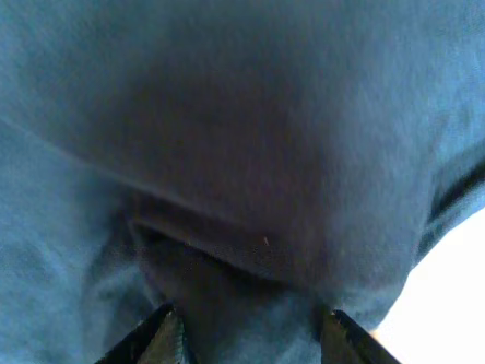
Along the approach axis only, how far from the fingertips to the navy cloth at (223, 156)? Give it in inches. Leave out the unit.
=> 0.6
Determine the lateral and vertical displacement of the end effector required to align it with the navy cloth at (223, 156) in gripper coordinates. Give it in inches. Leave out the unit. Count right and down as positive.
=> (-0.3, -1.6)
